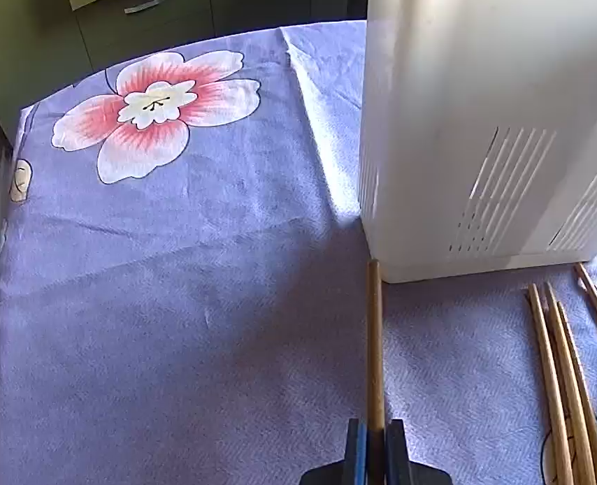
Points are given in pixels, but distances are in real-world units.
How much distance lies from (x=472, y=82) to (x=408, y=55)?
0.019m

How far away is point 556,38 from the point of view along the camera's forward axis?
0.091m

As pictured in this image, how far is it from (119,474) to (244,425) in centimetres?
6.1

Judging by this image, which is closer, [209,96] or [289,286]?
[289,286]

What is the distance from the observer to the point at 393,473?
85 mm

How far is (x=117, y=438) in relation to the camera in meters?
0.162

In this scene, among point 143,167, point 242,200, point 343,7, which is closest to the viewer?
point 242,200

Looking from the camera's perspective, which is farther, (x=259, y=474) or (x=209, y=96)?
(x=209, y=96)

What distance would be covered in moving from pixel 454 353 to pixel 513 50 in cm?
12.9

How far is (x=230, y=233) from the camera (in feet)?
0.734

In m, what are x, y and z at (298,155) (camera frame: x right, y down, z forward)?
(-0.001, -0.053, 0.257)

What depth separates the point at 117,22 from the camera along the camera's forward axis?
1.279 metres

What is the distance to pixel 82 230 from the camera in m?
0.237

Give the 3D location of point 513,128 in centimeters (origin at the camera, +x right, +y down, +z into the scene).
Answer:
(6.5, -3.9, 12.1)

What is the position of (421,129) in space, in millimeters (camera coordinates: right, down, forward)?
(35, -35, 122)

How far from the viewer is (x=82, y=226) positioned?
239 millimetres

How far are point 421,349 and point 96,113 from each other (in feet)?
0.995

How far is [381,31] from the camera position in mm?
122

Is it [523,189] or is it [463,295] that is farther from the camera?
[463,295]

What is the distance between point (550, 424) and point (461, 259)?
0.085 meters

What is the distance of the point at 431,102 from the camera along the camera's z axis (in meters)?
0.113

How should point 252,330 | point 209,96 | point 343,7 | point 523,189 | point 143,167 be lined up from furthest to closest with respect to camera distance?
point 343,7
point 209,96
point 143,167
point 252,330
point 523,189

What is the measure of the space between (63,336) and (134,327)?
0.043 m
